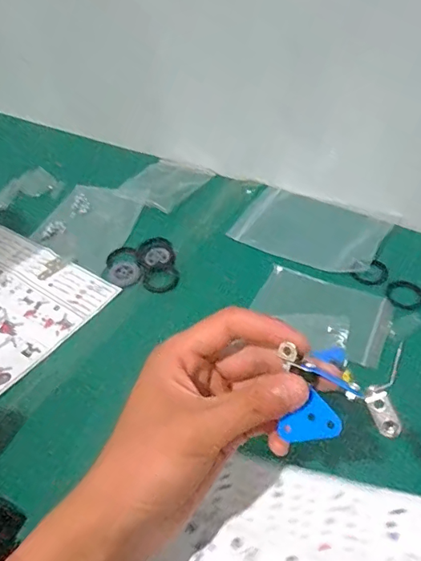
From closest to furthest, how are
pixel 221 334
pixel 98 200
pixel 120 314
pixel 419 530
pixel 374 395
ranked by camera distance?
pixel 374 395, pixel 221 334, pixel 419 530, pixel 120 314, pixel 98 200

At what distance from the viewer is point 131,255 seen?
556mm

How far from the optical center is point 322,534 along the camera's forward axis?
12.58 inches

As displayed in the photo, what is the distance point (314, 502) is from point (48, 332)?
0.291 m

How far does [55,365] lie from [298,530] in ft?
0.839

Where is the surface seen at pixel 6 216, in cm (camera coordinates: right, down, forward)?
(-26.4, -8.3, 64.3)

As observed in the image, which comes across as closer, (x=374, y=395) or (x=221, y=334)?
(x=374, y=395)

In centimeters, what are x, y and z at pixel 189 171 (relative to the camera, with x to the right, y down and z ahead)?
(-2.8, -14.9, 66.8)

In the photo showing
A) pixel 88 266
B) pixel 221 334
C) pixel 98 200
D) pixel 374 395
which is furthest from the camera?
pixel 98 200

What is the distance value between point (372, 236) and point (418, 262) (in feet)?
0.183

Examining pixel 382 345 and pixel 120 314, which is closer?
pixel 382 345

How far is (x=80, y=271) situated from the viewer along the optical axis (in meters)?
0.542

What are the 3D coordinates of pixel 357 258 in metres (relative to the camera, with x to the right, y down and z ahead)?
(0.155, -0.024, 0.519)

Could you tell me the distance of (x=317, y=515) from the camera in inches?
12.87

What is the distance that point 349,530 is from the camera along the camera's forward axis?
1.039 feet

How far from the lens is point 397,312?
1.538 ft

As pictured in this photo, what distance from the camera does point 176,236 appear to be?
57.4cm

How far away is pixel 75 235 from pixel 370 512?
0.439 m

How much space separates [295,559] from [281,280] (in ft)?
0.843

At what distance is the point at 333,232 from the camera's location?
54.8 cm

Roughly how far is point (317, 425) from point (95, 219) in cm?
45.0

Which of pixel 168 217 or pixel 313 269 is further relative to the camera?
pixel 168 217

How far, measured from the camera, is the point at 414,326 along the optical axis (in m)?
0.454
